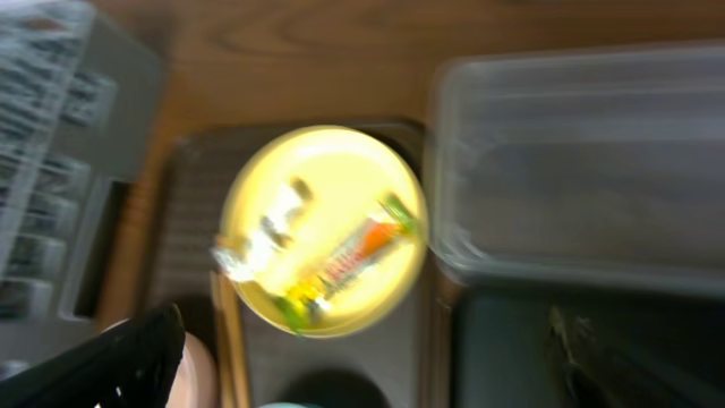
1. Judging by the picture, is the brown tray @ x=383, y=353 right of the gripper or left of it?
Right
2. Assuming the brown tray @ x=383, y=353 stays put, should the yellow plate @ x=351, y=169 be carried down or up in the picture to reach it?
Down
